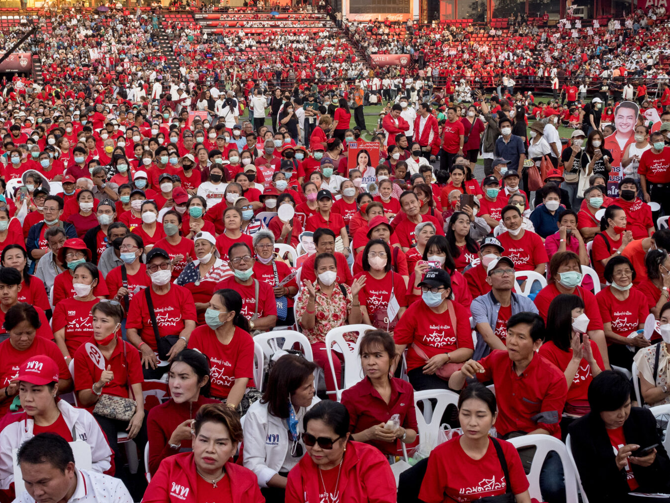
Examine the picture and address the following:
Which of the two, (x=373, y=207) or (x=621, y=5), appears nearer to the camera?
(x=373, y=207)

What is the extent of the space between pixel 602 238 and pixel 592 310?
6.54 ft

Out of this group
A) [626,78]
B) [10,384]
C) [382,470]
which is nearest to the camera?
[382,470]

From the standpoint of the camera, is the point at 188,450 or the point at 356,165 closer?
the point at 188,450

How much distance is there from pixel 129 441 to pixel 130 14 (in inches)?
1823

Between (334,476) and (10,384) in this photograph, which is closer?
(334,476)

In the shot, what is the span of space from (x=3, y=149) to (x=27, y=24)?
34.0 meters

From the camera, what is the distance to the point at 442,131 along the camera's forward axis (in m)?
16.1

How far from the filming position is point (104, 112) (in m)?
26.0

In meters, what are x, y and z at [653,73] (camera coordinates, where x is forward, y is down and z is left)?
(33.09, -7.10, -12.72)

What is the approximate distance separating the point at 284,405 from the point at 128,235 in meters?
3.08

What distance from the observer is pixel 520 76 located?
3777cm

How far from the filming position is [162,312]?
6304 millimetres

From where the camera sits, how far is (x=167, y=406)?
482 centimetres

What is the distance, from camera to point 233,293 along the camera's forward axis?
5422mm

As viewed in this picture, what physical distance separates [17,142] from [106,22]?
105ft

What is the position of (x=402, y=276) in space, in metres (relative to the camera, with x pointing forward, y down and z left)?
(6.77, 0.20, -0.54)

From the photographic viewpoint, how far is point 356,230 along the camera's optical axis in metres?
8.63

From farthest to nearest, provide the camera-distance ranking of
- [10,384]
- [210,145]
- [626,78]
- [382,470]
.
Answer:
[626,78], [210,145], [10,384], [382,470]

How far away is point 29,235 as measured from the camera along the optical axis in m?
8.77

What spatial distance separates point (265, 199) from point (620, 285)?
5.06m

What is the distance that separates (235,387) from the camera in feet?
17.3

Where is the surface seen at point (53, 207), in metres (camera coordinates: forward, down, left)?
(8.34, -0.42, 2.73)
